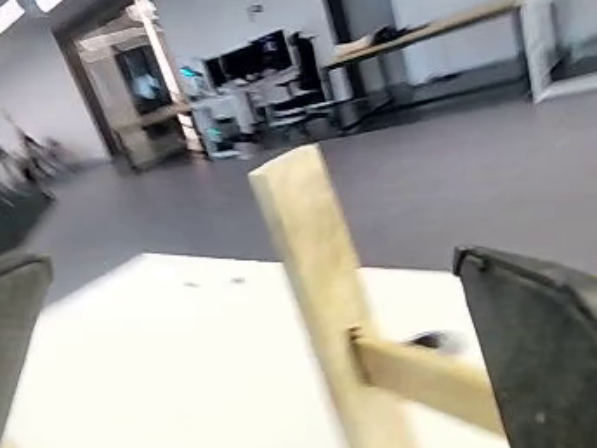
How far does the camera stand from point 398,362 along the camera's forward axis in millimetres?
217

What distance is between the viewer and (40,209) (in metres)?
0.24

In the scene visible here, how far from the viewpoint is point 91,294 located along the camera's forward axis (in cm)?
83.8

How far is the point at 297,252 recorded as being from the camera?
0.21 metres

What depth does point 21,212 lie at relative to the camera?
23.0 cm

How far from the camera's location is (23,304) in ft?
0.29

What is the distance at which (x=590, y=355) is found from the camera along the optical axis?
0.07 metres

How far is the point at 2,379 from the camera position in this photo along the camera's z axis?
8.0 cm
